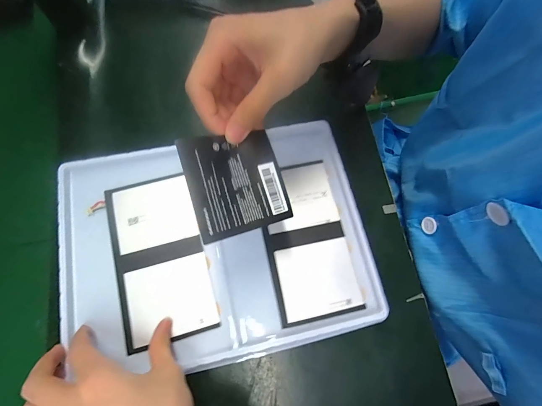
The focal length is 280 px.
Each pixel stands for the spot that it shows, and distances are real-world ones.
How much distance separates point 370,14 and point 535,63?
0.132 meters

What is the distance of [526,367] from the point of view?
0.207 meters

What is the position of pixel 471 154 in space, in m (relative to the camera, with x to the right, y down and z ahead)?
(0.185, -0.045, 0.263)

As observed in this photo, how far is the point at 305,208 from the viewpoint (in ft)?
1.073

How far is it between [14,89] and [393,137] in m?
0.542

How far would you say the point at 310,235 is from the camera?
0.318 meters

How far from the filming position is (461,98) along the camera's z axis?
28.3cm

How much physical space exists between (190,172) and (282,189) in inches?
3.02

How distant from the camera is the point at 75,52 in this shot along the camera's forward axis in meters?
0.371

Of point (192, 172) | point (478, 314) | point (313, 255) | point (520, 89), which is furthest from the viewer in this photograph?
point (313, 255)

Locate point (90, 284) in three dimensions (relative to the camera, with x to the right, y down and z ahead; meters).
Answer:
(-0.184, 0.084, 0.291)

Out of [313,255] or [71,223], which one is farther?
[313,255]

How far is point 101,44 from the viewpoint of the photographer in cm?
38.4

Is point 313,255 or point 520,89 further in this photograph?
point 313,255

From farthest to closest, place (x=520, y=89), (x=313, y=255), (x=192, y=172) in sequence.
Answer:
(x=313, y=255) → (x=520, y=89) → (x=192, y=172)

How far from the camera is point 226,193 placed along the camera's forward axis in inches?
8.64

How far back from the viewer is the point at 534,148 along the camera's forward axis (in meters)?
0.198

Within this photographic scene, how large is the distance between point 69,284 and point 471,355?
39.4 cm

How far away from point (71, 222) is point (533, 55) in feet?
1.458

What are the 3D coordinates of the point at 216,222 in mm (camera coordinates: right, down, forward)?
(-40, 14, 211)

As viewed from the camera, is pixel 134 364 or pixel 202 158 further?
pixel 134 364

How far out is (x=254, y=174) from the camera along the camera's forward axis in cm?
23.4

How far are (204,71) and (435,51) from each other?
301 millimetres
